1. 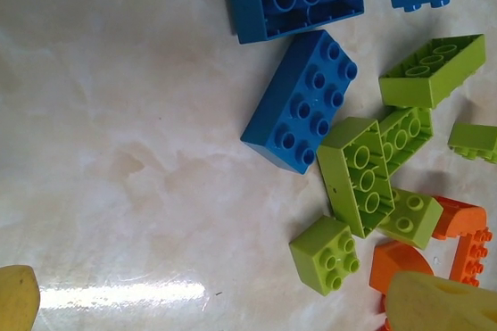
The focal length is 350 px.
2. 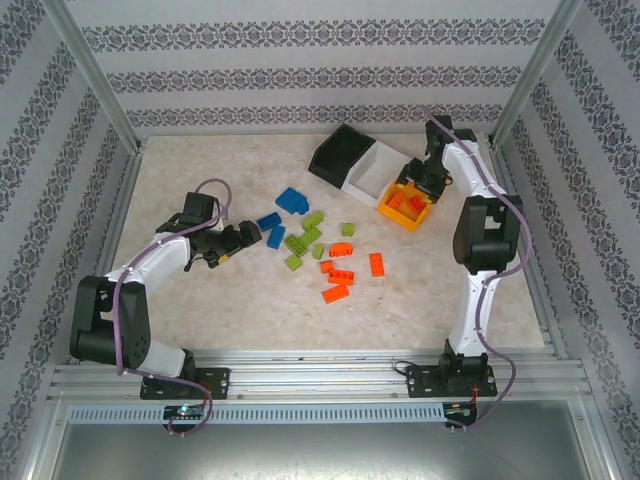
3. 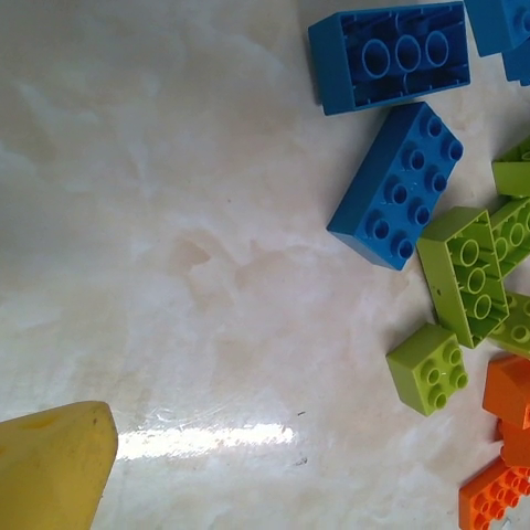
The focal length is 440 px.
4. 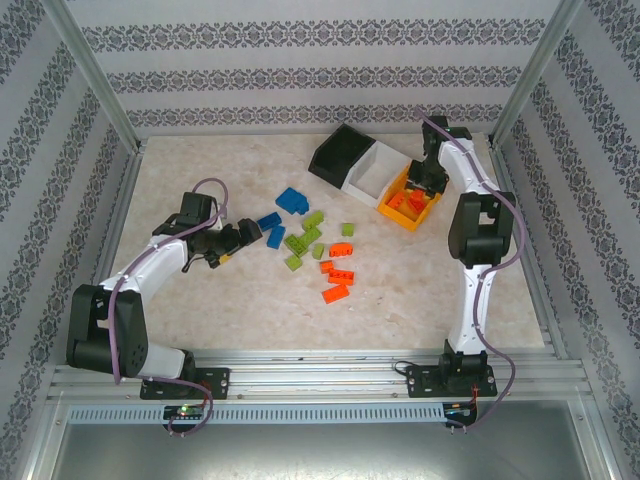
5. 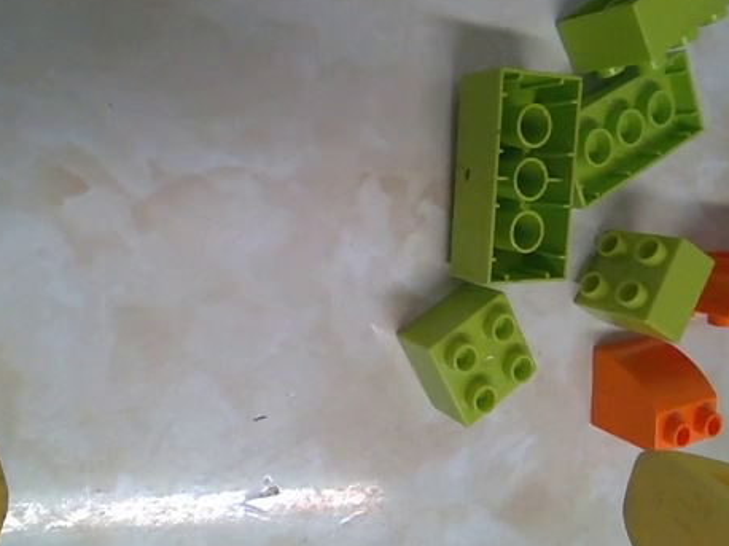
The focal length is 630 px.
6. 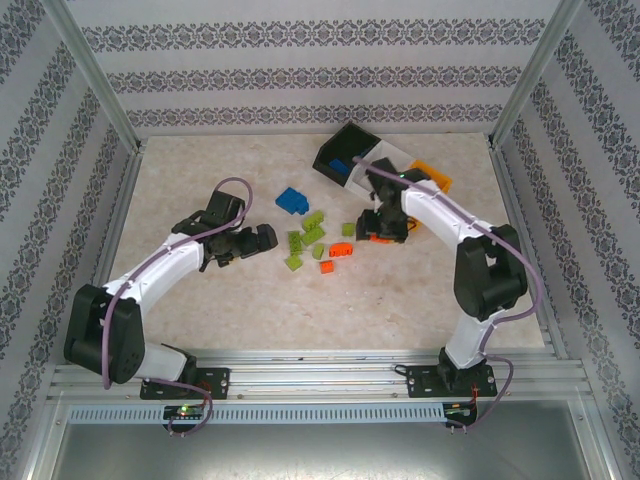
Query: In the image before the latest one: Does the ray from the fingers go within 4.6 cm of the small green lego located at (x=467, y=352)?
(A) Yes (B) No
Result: B
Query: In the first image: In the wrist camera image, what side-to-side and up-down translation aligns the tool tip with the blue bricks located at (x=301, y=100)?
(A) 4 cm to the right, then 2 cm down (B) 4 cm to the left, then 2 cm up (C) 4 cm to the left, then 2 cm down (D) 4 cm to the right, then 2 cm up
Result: D
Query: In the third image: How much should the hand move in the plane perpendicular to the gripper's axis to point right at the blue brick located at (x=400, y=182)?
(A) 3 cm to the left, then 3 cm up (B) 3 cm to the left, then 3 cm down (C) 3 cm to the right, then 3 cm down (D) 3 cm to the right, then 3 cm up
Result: D
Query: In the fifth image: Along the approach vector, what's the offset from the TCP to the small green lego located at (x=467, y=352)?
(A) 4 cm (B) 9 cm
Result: B
